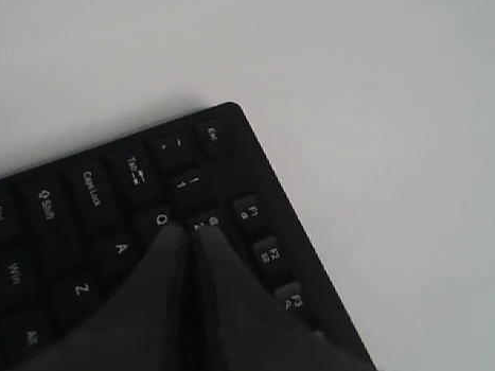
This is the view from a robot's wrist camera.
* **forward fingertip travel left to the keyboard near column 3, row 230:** 80 mm
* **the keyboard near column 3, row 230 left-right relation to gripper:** Left
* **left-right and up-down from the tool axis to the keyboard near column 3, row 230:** 70 mm left, 29 mm down
